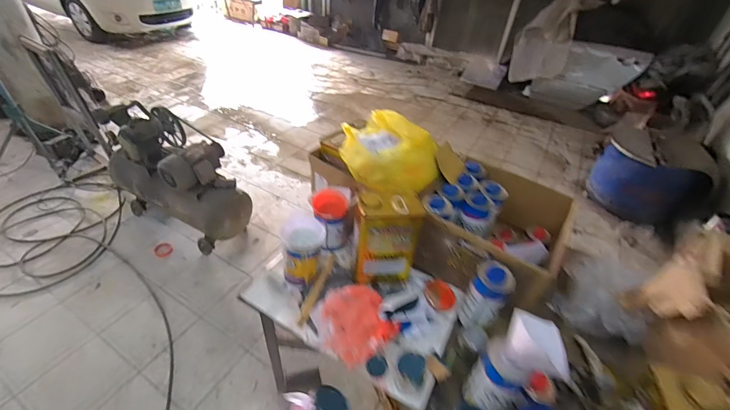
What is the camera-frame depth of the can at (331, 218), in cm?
101.2
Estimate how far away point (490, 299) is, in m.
0.78
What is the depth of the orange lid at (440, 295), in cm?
92.9
